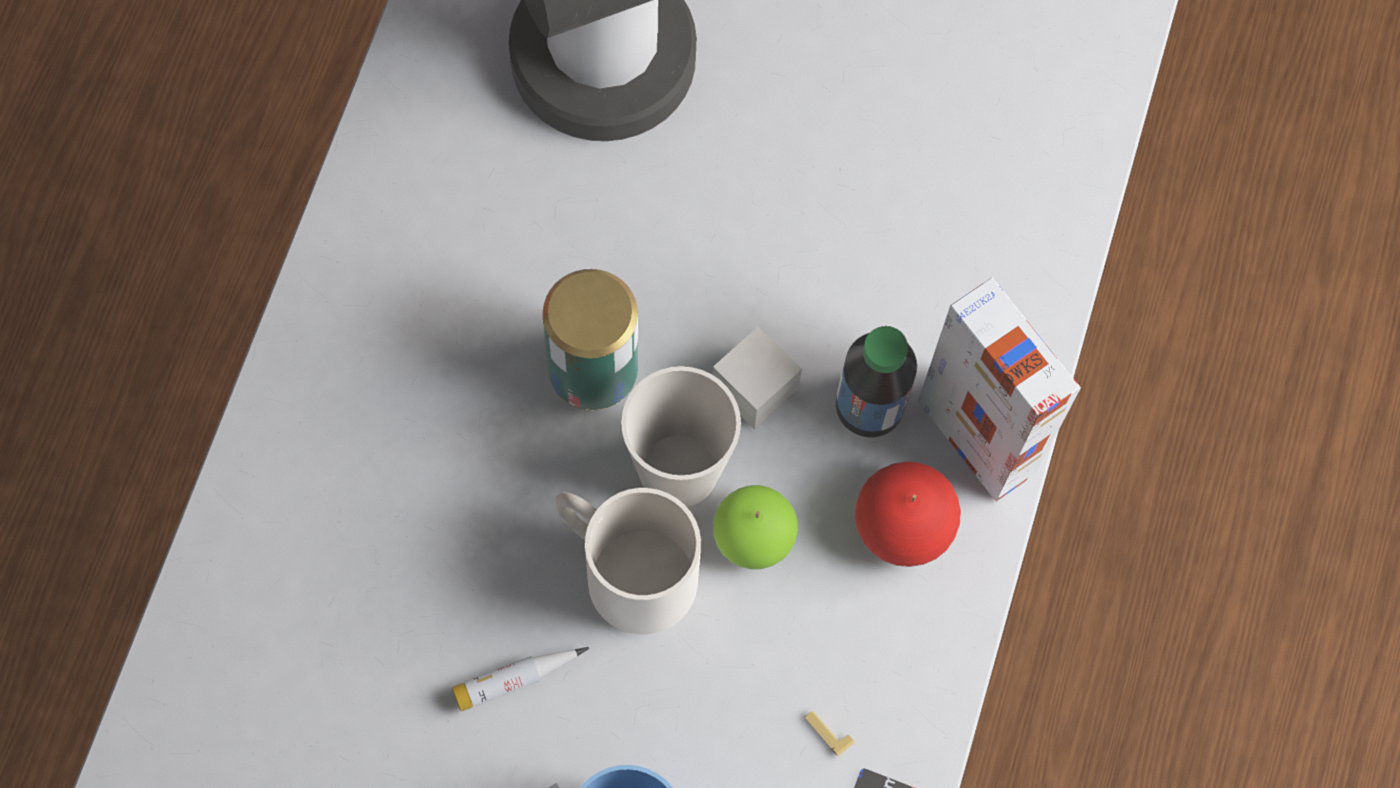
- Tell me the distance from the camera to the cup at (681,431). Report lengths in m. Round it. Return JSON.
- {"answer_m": 1.8}
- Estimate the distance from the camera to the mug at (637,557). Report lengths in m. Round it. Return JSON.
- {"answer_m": 1.7}
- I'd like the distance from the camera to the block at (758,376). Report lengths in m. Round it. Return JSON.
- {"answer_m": 1.7}
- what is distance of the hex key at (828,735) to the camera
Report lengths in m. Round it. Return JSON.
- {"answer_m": 1.7}
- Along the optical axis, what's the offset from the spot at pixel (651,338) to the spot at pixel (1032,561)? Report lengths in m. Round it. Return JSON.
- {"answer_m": 0.9}
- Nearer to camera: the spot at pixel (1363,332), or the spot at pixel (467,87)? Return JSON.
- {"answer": "spot at pixel (467,87)"}
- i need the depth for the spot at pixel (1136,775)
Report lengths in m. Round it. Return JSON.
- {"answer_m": 2.6}
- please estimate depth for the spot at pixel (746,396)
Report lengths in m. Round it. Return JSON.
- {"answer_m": 1.7}
